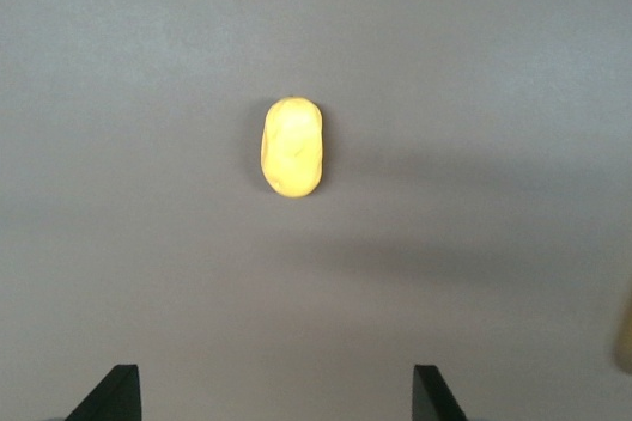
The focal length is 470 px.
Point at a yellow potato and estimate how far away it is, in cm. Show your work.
Location: (291, 148)
Endpoints: (292, 97), (292, 196)
Span in the image = 196 - 97 = 99 px
True span ~ 9.1 cm
Depth = focal length * true span / span in the image = 470 * 9.1 / 99 = 43.2 cm
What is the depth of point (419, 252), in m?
0.48
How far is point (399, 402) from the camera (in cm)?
52.7
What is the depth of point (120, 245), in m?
0.49
